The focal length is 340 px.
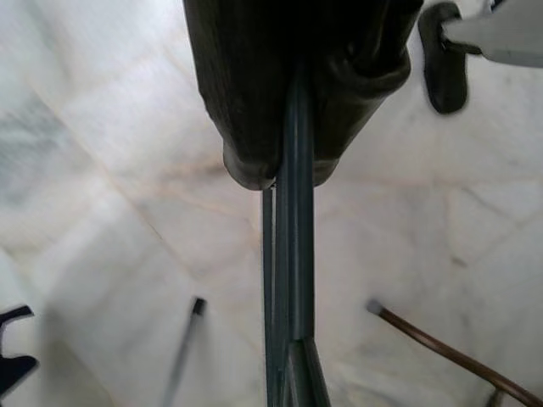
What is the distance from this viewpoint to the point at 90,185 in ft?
2.03

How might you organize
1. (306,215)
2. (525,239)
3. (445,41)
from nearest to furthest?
(306,215) → (445,41) → (525,239)

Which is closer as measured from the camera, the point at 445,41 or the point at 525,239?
the point at 445,41

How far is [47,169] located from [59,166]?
22 millimetres

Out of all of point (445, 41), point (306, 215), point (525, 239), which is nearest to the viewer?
point (306, 215)

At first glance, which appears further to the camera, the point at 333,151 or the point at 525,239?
the point at 525,239

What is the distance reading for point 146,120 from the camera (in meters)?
0.61

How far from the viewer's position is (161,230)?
632mm

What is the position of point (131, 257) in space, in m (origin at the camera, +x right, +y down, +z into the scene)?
(-0.266, 0.093, 0.638)

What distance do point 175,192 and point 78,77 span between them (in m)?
0.26

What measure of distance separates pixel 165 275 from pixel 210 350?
17.2cm

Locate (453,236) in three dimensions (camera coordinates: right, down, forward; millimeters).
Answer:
(344, 54, 651)

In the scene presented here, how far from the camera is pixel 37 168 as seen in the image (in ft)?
2.02

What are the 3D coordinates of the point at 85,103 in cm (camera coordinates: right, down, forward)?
(-33.5, -18.5, 60.2)

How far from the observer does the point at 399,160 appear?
0.63 metres

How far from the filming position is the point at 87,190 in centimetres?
62.1

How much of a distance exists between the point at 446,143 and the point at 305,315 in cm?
66.0

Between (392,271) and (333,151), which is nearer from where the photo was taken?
(333,151)

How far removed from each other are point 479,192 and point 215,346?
584mm

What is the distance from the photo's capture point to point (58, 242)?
0.63m

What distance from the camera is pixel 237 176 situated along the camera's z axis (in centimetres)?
8.3

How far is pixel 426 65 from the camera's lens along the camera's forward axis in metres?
0.60

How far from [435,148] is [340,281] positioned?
30.3cm
